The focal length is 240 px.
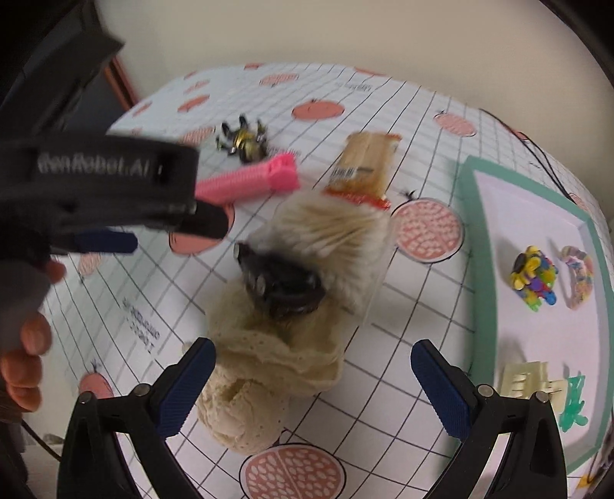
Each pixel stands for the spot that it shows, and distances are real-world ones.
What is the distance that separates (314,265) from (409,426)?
4.67 inches

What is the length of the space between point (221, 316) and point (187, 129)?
1.084 feet

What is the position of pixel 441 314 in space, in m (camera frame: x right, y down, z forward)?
(0.090, 0.030, 0.144)

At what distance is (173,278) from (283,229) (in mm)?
111

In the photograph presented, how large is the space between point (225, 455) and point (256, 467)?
0.90 inches

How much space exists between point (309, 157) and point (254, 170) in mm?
63

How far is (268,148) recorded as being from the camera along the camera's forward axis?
0.233m

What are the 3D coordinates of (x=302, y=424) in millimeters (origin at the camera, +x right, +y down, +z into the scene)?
(-5, 95, 124)

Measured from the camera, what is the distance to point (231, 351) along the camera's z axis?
110mm

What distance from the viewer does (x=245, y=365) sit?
0.354 feet

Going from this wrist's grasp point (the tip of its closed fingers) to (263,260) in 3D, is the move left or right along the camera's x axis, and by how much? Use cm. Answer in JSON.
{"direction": "left", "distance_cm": 2.8}

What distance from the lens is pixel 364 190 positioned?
165 mm

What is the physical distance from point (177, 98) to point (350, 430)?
0.675 meters

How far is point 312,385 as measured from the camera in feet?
0.362

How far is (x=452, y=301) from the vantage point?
146 mm

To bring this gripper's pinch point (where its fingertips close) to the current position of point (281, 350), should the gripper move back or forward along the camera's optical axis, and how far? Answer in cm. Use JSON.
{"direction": "back", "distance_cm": 2.0}

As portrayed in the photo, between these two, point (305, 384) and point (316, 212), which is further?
point (316, 212)

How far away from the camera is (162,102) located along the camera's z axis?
402mm

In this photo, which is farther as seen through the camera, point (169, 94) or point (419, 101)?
point (169, 94)

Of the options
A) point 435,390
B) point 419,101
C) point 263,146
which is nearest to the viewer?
point 435,390

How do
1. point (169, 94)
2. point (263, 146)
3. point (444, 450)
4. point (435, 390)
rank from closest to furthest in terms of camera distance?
point (435, 390), point (444, 450), point (263, 146), point (169, 94)

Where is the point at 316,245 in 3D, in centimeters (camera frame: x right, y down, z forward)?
(0.3, -1.4, 13.1)

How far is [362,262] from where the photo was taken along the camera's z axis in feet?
0.443

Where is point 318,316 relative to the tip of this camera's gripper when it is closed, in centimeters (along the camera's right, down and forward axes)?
(0.3, -1.1, 0.1)

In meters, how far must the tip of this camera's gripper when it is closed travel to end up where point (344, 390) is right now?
0.042

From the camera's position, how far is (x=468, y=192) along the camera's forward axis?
0.551ft

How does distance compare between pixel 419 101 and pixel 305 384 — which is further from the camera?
pixel 419 101
